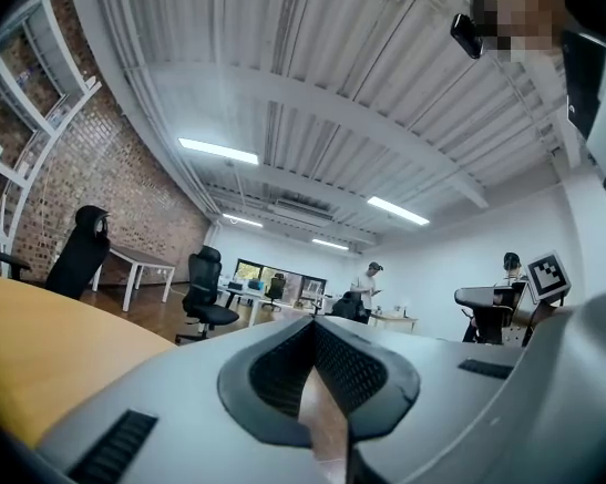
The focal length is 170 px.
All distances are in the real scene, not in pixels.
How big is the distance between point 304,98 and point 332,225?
3826 millimetres

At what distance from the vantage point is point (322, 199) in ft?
10.106

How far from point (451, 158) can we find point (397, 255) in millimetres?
2852

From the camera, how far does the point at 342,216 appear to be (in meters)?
4.359

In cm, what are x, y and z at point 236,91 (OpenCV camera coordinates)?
(-71.0, -149.9, 125.5)

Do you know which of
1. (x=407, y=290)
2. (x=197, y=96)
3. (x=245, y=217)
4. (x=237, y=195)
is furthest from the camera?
(x=245, y=217)

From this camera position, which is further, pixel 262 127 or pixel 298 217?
pixel 298 217

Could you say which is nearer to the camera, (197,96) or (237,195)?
(197,96)

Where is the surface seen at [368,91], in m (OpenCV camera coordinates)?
(0.638, -1.505, 1.212)

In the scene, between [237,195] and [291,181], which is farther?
[237,195]

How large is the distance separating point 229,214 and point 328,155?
3.924m

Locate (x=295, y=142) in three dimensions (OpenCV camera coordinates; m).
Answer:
(-0.131, -1.452, 2.192)

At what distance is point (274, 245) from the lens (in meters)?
5.445

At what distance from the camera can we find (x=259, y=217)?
524.9 cm

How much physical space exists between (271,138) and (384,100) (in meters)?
1.642

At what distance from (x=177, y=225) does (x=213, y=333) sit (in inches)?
116.50

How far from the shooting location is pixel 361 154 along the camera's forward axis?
210.9 cm

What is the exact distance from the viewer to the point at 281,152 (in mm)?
2458

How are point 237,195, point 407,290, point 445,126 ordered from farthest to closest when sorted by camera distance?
point 237,195
point 407,290
point 445,126

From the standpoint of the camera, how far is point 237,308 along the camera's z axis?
4.087 m

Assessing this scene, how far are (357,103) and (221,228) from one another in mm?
5150

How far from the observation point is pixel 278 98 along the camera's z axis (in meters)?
1.260

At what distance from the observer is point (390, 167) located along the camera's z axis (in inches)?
86.37
